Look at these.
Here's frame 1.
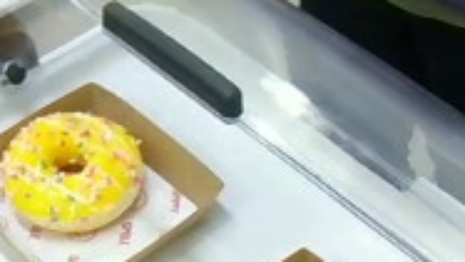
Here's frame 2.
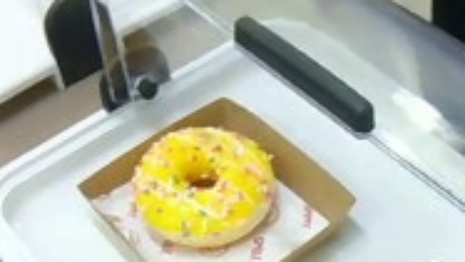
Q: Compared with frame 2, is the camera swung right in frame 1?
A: yes
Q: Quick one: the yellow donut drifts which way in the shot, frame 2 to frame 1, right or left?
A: left
